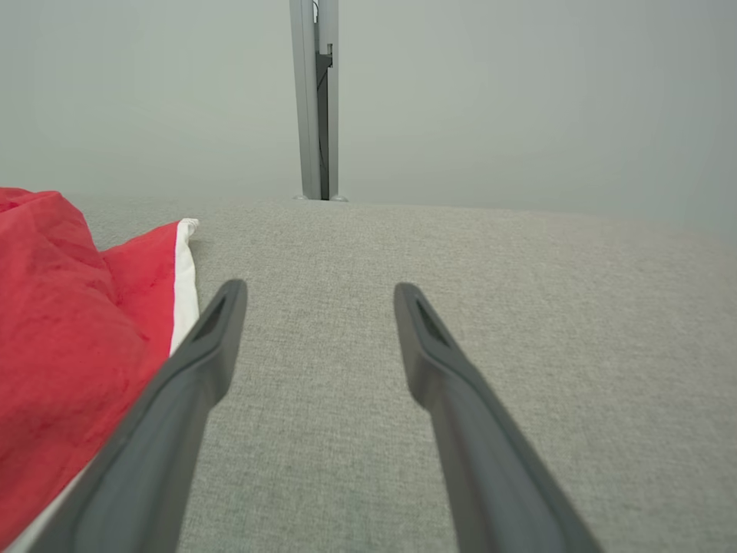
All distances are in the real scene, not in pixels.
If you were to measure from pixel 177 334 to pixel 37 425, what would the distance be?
0.292 feet

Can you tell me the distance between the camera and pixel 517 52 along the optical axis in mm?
584

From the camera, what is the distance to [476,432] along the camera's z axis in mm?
68

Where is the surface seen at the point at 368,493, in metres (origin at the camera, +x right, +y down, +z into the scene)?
(0.000, 0.093, 0.161)

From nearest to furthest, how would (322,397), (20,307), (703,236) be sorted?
1. (20,307)
2. (322,397)
3. (703,236)

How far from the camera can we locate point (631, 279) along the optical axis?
11.96 inches

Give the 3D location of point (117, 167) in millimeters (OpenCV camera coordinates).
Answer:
(-518, -228, 710)

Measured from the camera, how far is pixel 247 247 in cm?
31.3

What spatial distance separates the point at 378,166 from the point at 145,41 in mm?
460

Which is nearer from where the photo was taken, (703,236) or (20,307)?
(20,307)

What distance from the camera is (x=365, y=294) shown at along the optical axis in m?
0.267

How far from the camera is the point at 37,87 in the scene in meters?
0.629

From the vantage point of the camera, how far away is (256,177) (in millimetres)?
712

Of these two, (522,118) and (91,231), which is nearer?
(91,231)

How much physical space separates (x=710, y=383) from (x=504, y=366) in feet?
0.372

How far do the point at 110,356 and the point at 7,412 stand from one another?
0.043 metres

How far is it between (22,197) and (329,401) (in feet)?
0.718

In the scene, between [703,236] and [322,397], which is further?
[703,236]

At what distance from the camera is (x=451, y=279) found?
0.288 m

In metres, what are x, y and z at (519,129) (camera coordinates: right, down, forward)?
(0.250, -0.246, 0.647)

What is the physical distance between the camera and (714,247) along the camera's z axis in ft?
1.195

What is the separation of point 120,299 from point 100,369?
0.343 feet

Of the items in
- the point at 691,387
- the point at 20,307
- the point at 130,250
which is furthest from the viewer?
the point at 130,250
